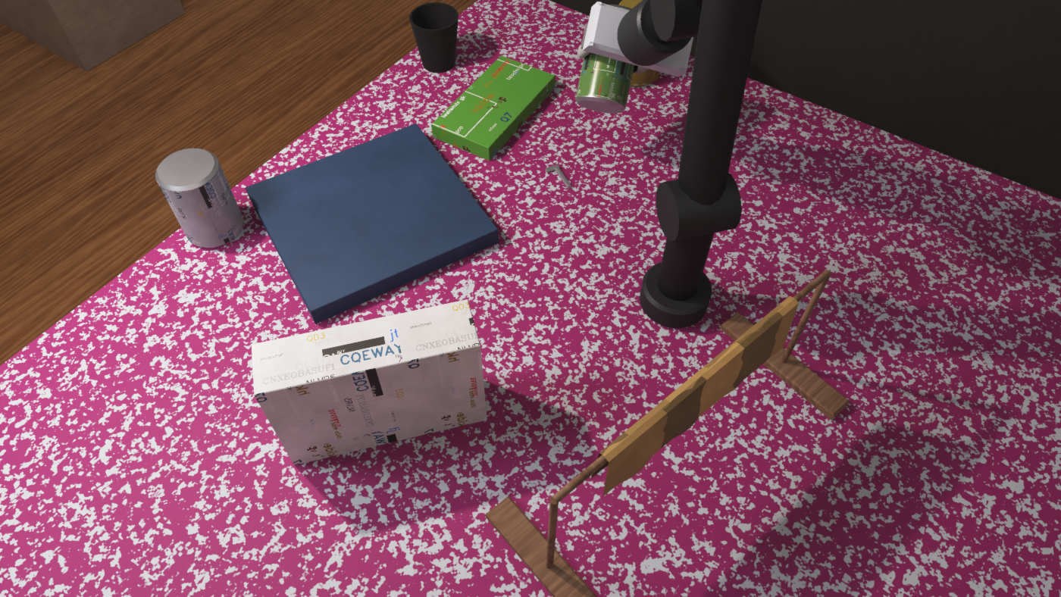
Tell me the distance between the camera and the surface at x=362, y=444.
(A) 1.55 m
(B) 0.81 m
(B)
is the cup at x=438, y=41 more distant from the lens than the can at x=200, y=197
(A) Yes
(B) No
(A)
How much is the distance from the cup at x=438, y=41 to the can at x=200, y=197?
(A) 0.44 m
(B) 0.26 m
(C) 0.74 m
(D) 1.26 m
(A)
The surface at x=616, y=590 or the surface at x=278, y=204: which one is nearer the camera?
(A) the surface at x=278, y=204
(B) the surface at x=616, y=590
(B)
